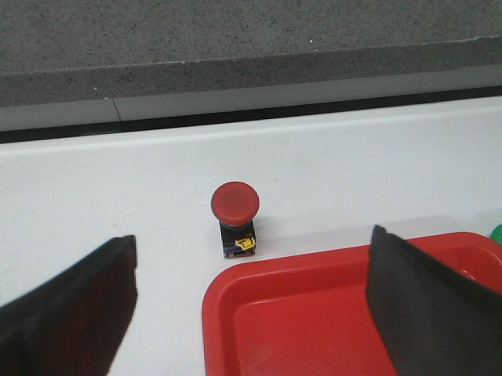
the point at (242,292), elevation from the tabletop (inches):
0.7
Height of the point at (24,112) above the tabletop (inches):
1.5
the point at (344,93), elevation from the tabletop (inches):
0.9
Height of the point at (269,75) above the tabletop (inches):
2.9
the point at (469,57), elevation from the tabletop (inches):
2.8
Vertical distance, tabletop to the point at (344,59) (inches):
3.3
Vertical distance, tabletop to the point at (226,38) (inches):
3.8
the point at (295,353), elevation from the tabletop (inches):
0.0
